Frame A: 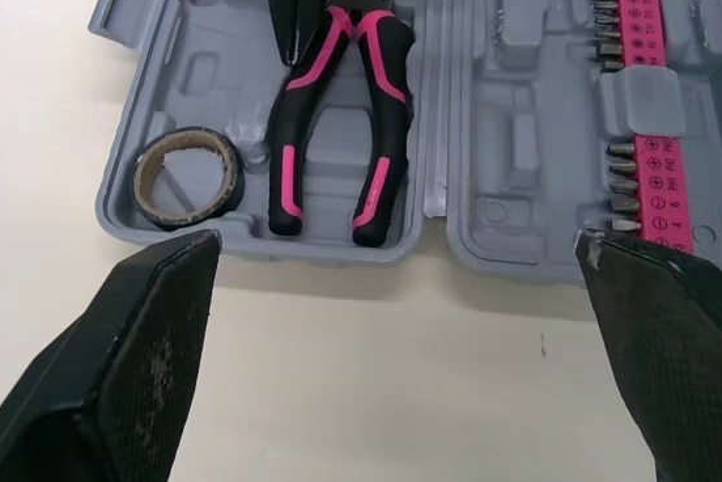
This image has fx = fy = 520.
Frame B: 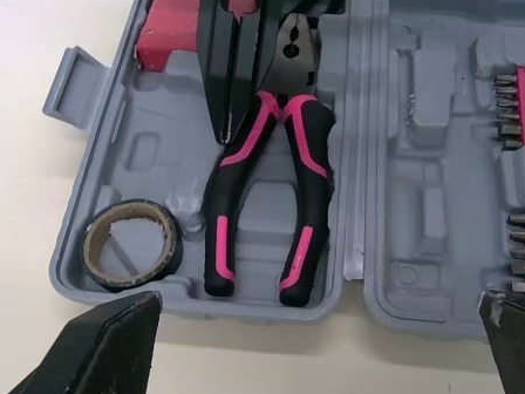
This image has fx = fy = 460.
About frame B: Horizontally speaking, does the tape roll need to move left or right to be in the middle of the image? right
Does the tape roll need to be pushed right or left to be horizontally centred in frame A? right
